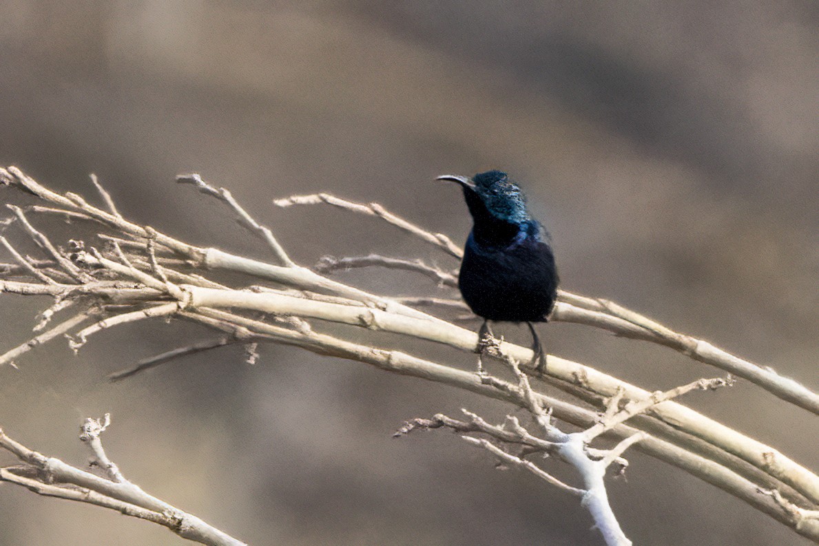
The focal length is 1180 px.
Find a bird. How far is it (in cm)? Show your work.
Pixel: (505, 259)
Edge pixels: (488, 172), (538, 372)
Size in pixels = √((538 - 488)² + (372 - 172)²) = 206 px
Physical size ≈ 7.5 cm
Distance = focal length × physical size / size in pixels = 1180 × 7.5 / 206 = 43.0 cm
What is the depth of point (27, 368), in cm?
42.1
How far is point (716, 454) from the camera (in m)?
0.41
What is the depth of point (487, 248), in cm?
43.0
